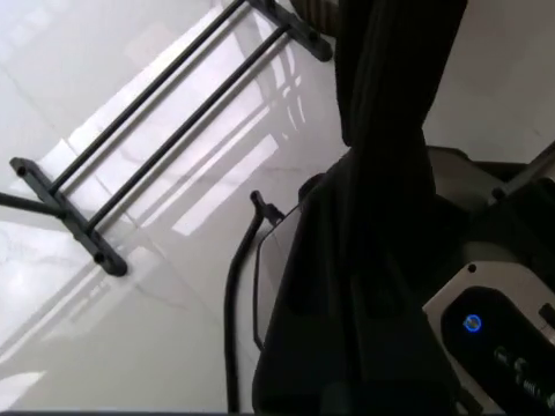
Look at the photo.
Q1. From this vantage point, how far off is the spot at x=243, y=383? A rough figure will do. Write numbers in words.
A1. seventy-nine centimetres

Q2. Depth reading at the spot at x=139, y=171? A rough figure will do. Write numbers in words.
A2. ninety-one centimetres

Q3. Give me the depth of the spot at x=84, y=160. A rough figure will do. Write numbers in words.
A3. ninety-four centimetres

Q4. Estimate how far from the lens the spot at x=162, y=394 is. A rough figure will do. Write numbers in words.
A4. eighty centimetres

